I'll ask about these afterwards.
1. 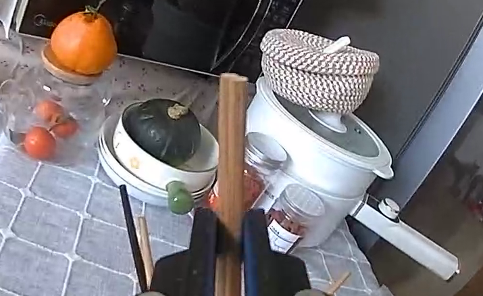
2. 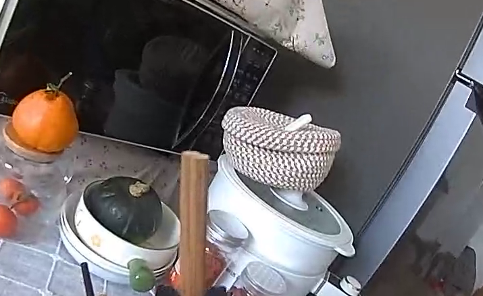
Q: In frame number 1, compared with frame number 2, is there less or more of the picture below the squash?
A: more
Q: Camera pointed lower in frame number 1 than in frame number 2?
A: yes
